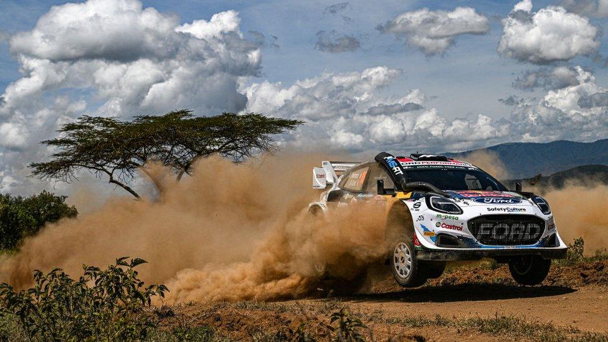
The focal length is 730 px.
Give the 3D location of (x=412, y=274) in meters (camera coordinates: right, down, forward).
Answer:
(1.47, 1.40, 9.87)

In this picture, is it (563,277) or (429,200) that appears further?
(563,277)

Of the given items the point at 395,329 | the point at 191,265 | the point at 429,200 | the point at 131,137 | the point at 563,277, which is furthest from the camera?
the point at 131,137

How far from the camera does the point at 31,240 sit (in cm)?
1981

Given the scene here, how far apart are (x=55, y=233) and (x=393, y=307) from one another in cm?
1230

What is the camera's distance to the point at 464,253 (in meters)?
9.67

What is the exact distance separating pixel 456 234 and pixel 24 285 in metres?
13.8

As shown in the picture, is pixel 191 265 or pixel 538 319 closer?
pixel 538 319

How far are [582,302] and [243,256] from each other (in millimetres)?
7096

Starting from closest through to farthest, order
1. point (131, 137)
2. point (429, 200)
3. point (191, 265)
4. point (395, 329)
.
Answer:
point (395, 329)
point (429, 200)
point (191, 265)
point (131, 137)

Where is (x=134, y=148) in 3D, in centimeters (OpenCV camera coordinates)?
(-885, -117, 3791)

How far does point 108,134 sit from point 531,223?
30.9 metres

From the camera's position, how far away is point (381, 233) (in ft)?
34.9

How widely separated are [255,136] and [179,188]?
851 inches

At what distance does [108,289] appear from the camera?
274 inches

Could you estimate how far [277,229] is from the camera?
43.3ft

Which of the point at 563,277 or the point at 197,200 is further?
the point at 197,200

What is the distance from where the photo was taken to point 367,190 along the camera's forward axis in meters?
11.4

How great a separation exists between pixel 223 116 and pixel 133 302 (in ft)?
110

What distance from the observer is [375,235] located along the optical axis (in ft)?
35.1

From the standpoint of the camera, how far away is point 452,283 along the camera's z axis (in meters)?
12.7

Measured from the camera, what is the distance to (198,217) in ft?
57.2

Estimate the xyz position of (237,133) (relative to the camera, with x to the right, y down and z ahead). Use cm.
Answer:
(-365, -207, 3966)
